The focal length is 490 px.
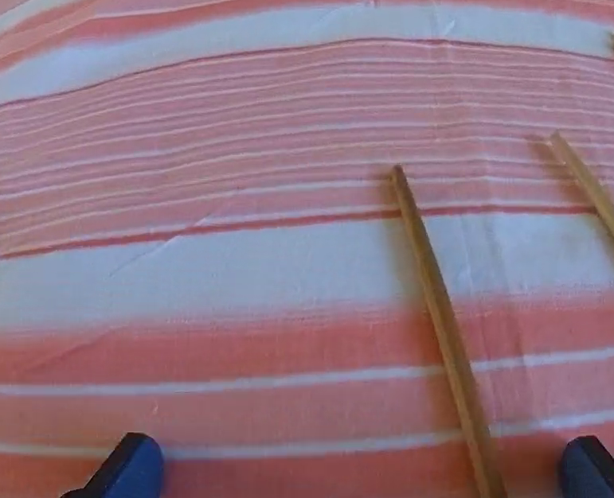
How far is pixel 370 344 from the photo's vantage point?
0.120 meters

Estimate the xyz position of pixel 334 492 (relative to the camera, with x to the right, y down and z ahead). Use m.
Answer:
(0.005, 0.055, 0.102)

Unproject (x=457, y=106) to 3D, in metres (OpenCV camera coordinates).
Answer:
(0.050, -0.050, 0.158)

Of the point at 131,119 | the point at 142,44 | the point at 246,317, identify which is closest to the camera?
the point at 246,317

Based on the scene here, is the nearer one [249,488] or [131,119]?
[249,488]

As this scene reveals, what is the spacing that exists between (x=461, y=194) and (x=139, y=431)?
0.111m

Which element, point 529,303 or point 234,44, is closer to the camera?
point 529,303

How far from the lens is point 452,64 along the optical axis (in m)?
0.170

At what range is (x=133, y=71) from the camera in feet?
0.602

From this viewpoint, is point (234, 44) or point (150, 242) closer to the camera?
point (150, 242)

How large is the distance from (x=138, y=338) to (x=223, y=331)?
2.4 centimetres

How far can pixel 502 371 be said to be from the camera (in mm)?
112

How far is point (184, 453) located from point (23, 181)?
0.388ft

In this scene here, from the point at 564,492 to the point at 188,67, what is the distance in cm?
18.8

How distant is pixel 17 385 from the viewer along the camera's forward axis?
122 mm

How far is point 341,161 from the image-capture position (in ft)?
0.489

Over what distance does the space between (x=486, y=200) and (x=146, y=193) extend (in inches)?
4.09

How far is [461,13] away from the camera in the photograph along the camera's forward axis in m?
0.186

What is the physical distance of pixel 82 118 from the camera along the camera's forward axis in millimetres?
174

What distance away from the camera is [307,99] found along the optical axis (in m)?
0.164

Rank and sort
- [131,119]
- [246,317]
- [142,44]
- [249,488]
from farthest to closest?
1. [142,44]
2. [131,119]
3. [246,317]
4. [249,488]

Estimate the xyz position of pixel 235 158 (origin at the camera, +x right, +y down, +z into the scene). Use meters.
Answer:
(-0.023, -0.029, 0.154)

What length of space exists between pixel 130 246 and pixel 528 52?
0.163 m
